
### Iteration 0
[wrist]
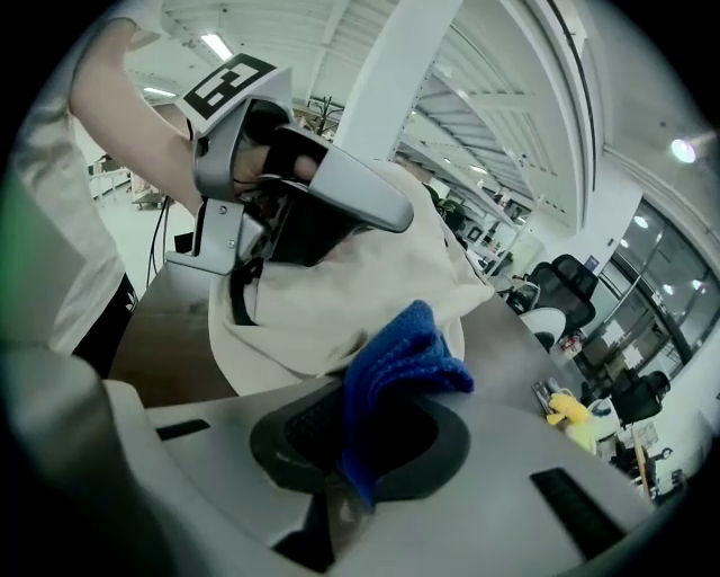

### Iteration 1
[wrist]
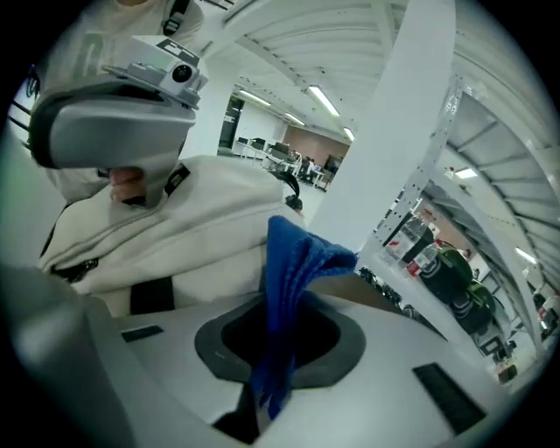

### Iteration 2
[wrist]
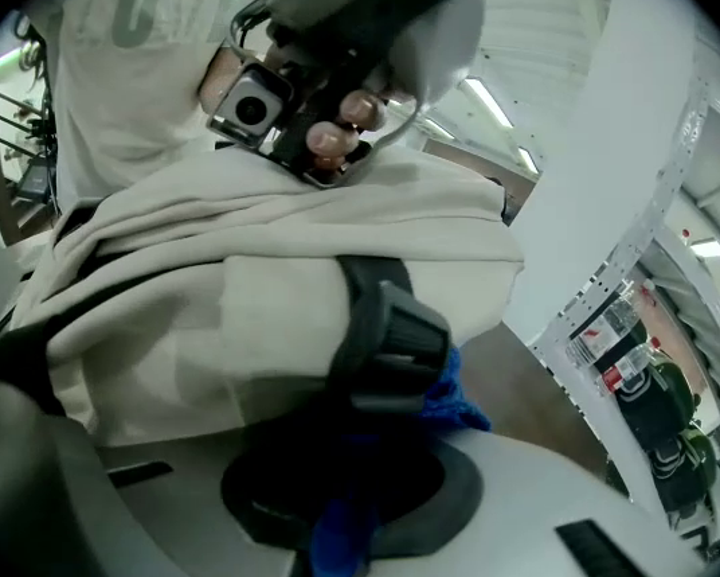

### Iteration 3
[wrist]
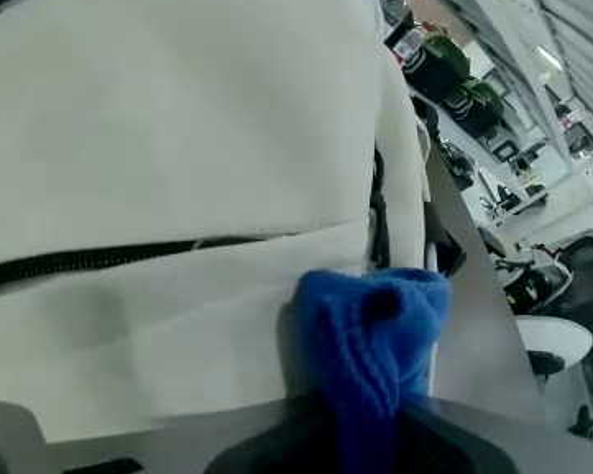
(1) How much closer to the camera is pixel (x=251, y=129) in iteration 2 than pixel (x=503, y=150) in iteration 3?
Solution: 100.7 centimeters
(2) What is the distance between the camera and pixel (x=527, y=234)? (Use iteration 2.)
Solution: 38.1 centimeters
